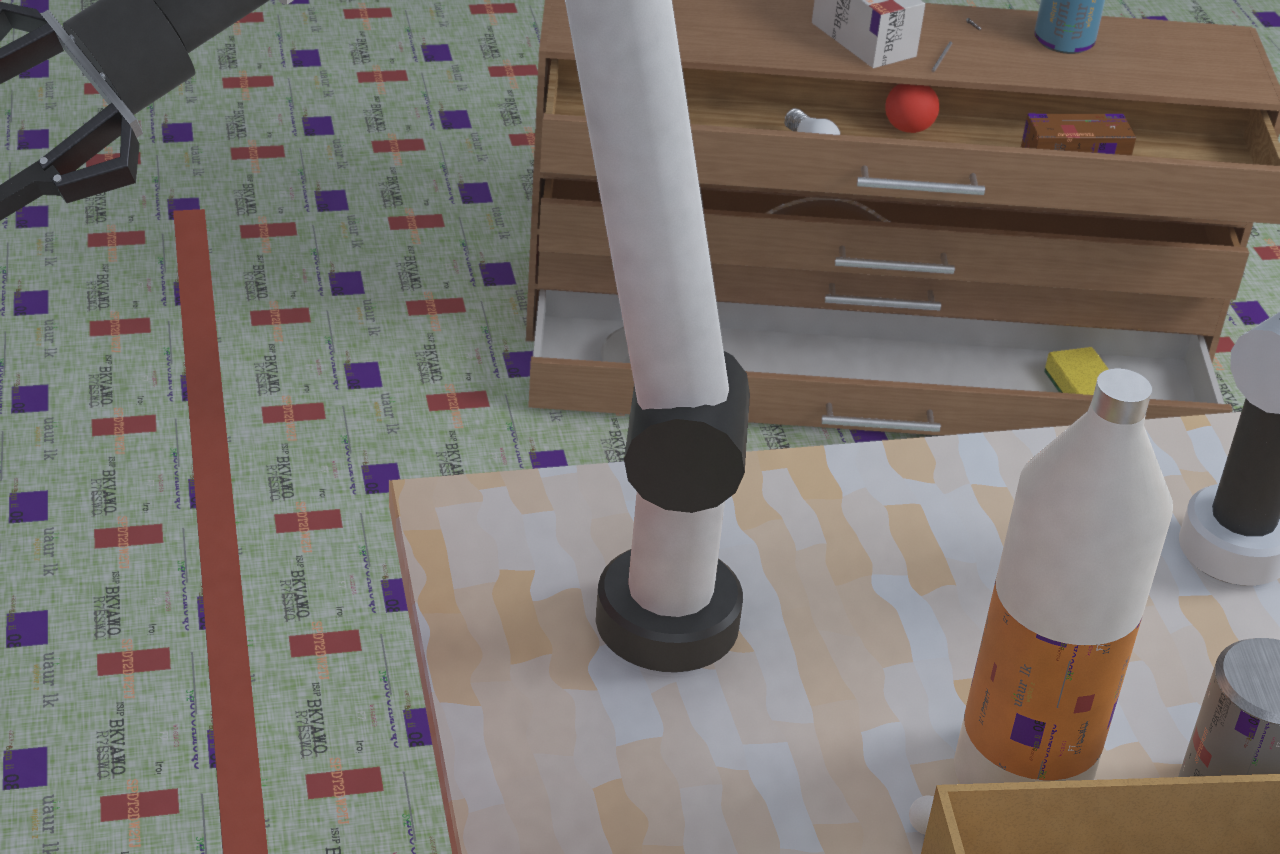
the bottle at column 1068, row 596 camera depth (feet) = 4.0
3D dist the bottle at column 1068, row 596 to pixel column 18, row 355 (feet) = 6.1
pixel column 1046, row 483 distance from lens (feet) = 4.0
